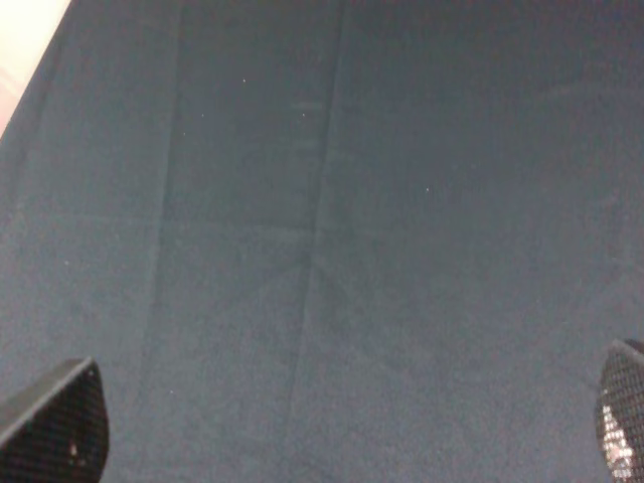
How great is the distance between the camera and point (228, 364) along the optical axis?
0.360 m

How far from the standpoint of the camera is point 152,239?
1.313ft

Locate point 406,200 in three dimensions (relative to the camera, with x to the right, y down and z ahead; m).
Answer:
(0.060, -0.026, 0.427)

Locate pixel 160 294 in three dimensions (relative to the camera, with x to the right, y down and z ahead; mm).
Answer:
(-100, 35, 381)

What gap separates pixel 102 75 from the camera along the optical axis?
47.0 centimetres

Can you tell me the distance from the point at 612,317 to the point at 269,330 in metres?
0.215

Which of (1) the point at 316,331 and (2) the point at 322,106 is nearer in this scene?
(1) the point at 316,331

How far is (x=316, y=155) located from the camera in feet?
1.458

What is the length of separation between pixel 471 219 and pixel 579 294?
83 mm

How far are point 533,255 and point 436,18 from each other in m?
0.237

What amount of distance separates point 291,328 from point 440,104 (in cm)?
22.0

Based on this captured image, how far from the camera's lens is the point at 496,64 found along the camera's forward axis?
502 millimetres

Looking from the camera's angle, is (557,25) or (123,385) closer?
(123,385)

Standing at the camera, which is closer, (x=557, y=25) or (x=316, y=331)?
(x=316, y=331)

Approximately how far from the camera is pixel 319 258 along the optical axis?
0.400 metres

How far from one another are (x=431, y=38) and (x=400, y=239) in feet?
0.662

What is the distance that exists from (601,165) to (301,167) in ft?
0.719

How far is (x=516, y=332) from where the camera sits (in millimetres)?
379

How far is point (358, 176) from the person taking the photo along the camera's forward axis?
43.7cm

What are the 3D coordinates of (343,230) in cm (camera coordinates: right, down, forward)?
(1.5, -0.5, 41.2)

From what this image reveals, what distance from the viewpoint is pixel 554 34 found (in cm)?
52.4
